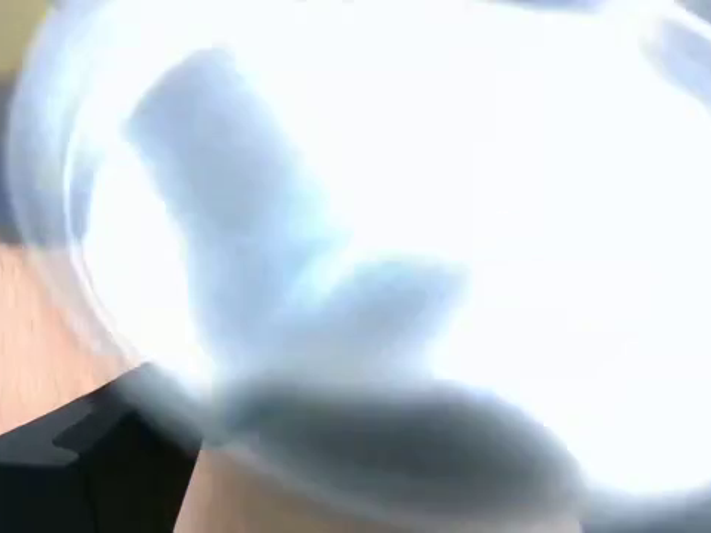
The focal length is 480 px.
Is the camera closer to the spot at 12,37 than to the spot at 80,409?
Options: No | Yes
No
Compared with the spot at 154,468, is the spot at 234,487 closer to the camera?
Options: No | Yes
No
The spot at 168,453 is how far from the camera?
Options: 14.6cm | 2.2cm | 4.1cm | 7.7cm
7.7cm
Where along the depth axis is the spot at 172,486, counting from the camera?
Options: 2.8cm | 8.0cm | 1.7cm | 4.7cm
8.0cm
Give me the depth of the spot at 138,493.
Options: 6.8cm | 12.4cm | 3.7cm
6.8cm
